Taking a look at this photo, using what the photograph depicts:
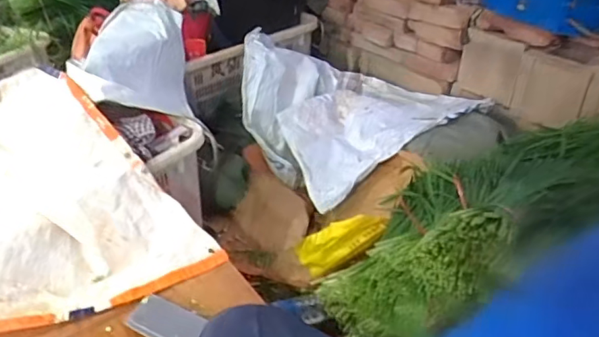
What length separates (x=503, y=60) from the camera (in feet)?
4.961

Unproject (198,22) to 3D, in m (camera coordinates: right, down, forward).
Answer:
(-0.332, -0.479, 1.747)

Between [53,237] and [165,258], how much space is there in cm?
21.4

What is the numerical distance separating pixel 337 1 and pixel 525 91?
2.726 ft

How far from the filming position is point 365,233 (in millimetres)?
1217

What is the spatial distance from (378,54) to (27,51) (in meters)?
1.168

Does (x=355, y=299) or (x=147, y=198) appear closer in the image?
(x=355, y=299)

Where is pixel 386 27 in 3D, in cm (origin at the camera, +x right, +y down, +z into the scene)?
(30.4, -49.5, 185.0)

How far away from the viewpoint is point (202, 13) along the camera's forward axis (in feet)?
5.819

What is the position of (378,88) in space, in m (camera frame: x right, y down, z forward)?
(0.277, -0.282, 1.854)

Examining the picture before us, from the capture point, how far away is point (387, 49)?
186.9cm

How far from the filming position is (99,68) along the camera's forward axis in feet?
4.528

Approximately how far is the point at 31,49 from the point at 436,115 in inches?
51.02

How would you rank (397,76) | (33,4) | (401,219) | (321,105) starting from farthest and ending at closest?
(33,4), (397,76), (321,105), (401,219)

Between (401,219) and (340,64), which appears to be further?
(340,64)

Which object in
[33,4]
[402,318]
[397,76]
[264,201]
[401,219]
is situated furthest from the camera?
[33,4]

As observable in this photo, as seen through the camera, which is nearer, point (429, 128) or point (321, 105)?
point (429, 128)

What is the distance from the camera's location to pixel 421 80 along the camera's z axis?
1.803m

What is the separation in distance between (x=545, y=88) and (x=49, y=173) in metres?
1.299

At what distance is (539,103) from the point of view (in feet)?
4.969

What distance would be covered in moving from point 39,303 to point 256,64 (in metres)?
0.957

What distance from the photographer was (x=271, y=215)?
139.8cm

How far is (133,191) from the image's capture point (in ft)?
3.537
